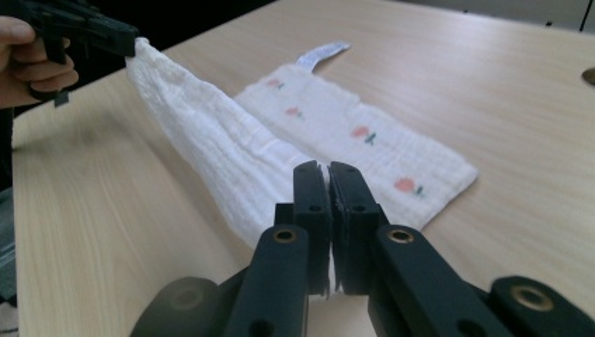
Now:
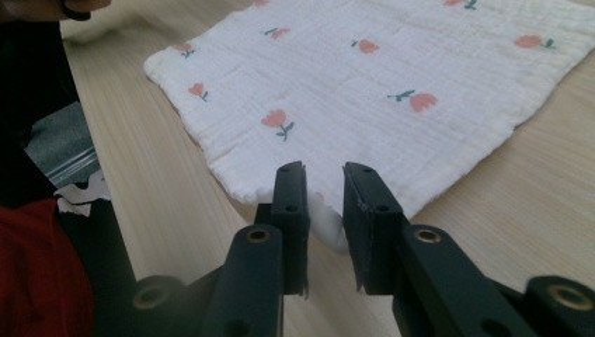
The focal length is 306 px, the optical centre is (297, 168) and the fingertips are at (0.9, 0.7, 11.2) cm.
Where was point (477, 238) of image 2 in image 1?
out of view
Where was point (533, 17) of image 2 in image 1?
[415, 159]
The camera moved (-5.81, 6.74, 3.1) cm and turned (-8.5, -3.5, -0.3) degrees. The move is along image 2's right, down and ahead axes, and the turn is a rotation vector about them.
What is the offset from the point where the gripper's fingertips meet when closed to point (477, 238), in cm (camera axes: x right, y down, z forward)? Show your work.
Match in image 1: out of view, so can't triangulate
Depth ≈ 14.1 cm
Right of the camera = (x - centre x) · depth / focal length = (477 - 297) · 14.1 / 306 = 8.3 cm
Down from the camera = (y - centre y) · depth / focal length = (238 - 168) · 14.1 / 306 = 3.2 cm
From the fingertips = (right, down, depth) - fingertips = (8.3, 3.2, 14.1) - (0.9, 0.7, 11.2) = (7.4, 2.5, 2.9) cm
Between the fingers? no
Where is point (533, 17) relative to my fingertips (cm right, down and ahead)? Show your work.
Match in image 1: (415, 159)
Lens distortion: small
With the camera's turn undone = (415, 159) rotated by (8.5, 3.5, 0.3) degrees = (439, 113)
Parallax in y = 113 - 17 = 96 px
Pixels from centre = 113 - 168 = -55 px
Depth = (focal length · move down - pixels from centre · move ahead) / parallax = (306 · 6.74 - (-55) · 3.1) / 96 = (2062.44 - (-170.5)) / 96 = 2232.94 / 96 = 23.3 cm
Right of the camera ≈ 18.2 cm
Down from the camera ≈ -11.5 cm
From the fingertips = (right, down, depth) - fingertips = (18.2, -11.5, 23.3) - (0.9, 0.7, 11.2) = (17.3, -12.2, 12.1) cm
Between the fingers? no
